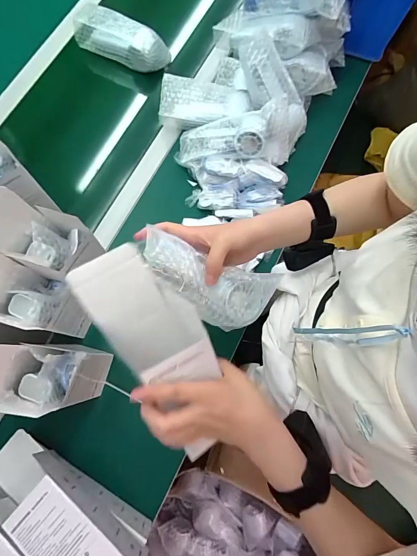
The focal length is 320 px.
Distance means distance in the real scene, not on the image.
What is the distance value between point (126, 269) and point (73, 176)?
89.9 cm

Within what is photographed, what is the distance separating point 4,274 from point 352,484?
508 mm

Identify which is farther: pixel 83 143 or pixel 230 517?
pixel 83 143

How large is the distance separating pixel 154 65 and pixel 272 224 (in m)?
0.529

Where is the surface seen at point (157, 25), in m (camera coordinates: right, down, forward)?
(-0.233, -1.163, 1.462)

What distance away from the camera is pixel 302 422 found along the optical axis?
365 mm

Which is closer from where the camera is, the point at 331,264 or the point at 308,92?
the point at 331,264

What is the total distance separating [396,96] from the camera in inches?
54.22

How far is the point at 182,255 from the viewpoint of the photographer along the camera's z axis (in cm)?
32.5

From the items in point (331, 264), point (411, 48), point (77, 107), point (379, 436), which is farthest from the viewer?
point (411, 48)

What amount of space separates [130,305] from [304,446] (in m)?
0.239

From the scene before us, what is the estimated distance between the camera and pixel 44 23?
3.595ft

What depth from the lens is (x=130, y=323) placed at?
1.081ft

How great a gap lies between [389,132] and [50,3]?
136.8 cm

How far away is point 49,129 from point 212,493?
1075 mm

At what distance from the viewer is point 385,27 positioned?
2.142ft

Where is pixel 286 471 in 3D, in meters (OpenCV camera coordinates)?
(0.077, 0.191, 0.313)

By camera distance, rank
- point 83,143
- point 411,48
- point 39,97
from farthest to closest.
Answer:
1. point 411,48
2. point 83,143
3. point 39,97

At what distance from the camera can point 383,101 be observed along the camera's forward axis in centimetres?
142.1

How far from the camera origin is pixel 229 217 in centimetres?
59.6

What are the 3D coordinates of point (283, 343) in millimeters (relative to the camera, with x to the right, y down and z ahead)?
(105, 91, 443)

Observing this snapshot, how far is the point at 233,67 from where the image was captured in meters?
0.654
